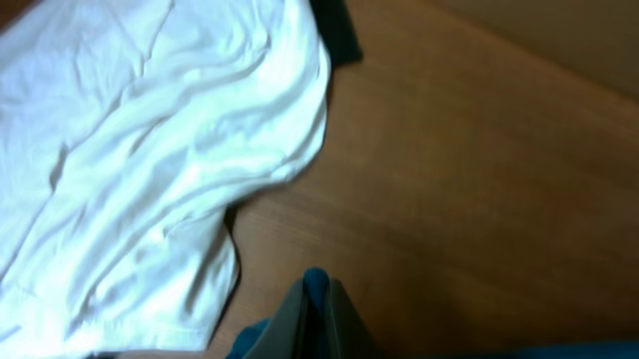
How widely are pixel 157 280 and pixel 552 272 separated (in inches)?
13.09

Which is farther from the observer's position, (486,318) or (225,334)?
(486,318)

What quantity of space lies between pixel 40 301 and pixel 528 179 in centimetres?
40.8

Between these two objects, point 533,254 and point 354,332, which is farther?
point 533,254

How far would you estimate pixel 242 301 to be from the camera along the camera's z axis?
26.2 centimetres

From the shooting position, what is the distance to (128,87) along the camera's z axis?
25.2cm

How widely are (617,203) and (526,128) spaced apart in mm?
113

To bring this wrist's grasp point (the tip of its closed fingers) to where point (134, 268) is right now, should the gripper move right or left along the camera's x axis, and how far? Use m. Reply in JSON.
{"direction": "left", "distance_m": 0.128}

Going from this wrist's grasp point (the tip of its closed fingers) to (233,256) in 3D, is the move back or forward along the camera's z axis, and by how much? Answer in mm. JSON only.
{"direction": "forward", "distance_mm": 162}

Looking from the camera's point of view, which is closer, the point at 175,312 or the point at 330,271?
the point at 175,312

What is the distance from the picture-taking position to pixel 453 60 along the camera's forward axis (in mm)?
324

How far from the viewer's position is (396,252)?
11.07 inches

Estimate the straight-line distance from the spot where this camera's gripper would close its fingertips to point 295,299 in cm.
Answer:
1.9

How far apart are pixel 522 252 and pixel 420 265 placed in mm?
98

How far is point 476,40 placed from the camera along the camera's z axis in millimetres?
332

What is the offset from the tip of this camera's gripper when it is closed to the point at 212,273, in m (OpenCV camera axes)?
(-0.080, 0.037, 0.148)

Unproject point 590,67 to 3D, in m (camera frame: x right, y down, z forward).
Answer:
(0.274, -0.114, 0.324)

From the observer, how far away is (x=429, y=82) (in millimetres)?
317

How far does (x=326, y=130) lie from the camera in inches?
11.70

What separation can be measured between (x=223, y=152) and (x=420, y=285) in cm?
20.0

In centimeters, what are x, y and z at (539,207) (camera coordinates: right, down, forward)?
(20.7, 2.6, 30.2)

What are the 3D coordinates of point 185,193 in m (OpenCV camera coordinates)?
(-0.101, 0.010, 0.243)

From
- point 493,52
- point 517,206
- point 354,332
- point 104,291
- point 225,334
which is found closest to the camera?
point 354,332

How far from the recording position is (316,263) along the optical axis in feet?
0.895

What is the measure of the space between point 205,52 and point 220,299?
0.200 meters

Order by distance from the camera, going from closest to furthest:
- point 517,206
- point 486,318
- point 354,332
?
point 354,332, point 486,318, point 517,206

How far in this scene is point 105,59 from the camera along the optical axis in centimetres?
26.0
